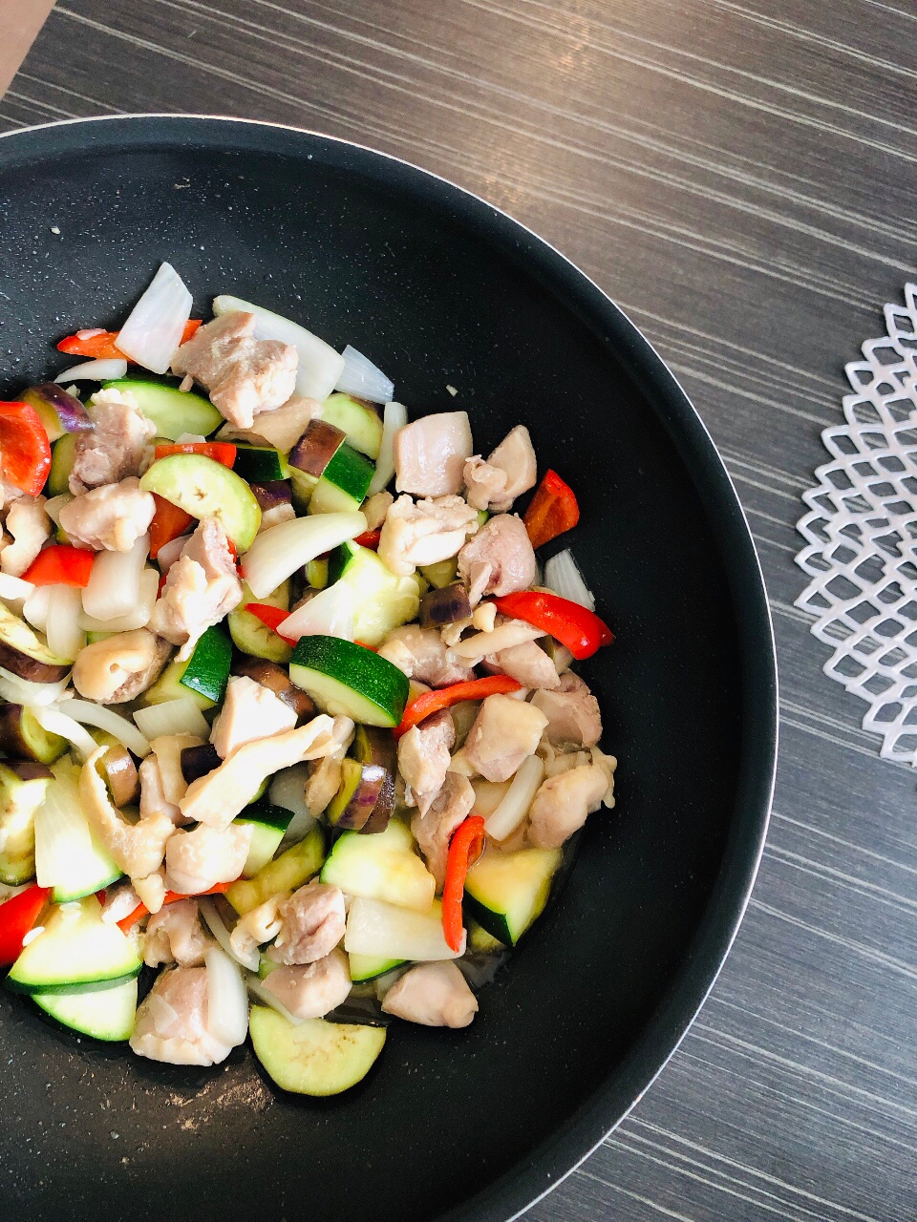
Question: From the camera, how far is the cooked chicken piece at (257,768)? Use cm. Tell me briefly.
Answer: From the viewpoint of this photo, the cooked chicken piece at (257,768) is 29.3 cm away.

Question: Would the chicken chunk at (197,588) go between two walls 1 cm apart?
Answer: No.

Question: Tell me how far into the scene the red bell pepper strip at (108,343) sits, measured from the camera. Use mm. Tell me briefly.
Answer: The depth of the red bell pepper strip at (108,343) is 320 mm.

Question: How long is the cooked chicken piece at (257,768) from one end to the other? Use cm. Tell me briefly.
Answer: Judging from the image, the cooked chicken piece at (257,768) is about 5.1 cm long.

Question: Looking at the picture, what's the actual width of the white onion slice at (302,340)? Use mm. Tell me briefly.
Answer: To grasp the white onion slice at (302,340), the gripper must open about 19 mm.

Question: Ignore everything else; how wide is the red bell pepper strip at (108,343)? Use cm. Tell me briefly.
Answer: In reality, the red bell pepper strip at (108,343) is 0.8 cm wide.

